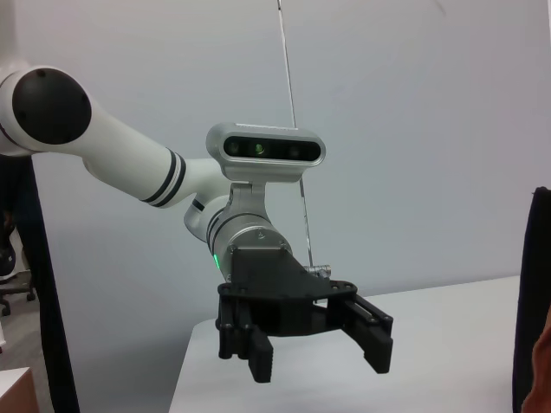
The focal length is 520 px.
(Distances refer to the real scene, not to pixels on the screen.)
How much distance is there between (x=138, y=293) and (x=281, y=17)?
47.2 centimetres

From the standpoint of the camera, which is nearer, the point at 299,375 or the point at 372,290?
the point at 299,375

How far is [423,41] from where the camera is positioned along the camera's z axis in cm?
80.0

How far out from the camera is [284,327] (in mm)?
341

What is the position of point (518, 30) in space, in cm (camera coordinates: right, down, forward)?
(37.3, -27.0, 80.8)

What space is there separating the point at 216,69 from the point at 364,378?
0.480 m

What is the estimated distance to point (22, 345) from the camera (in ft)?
7.410

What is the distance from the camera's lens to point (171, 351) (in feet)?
2.755

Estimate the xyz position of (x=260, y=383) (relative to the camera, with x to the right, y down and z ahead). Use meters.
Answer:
(-0.017, 0.204, 0.606)

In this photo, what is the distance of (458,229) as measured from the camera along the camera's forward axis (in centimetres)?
84.5

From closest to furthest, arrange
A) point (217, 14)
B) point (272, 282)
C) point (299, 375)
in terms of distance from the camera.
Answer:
1. point (272, 282)
2. point (299, 375)
3. point (217, 14)

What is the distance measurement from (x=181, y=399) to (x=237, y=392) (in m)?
0.064

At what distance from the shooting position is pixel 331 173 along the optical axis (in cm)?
81.7

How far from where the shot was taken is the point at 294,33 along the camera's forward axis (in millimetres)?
784

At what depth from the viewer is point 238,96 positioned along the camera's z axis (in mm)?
791

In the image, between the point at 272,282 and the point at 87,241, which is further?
the point at 87,241

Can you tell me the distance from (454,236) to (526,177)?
14.8 centimetres

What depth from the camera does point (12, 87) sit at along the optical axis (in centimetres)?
42.3

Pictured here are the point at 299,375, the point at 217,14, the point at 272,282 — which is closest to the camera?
the point at 272,282

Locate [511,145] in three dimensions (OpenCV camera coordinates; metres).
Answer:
(0.373, -0.096, 0.833)

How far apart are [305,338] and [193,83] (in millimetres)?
403

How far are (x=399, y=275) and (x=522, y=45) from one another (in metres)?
0.405
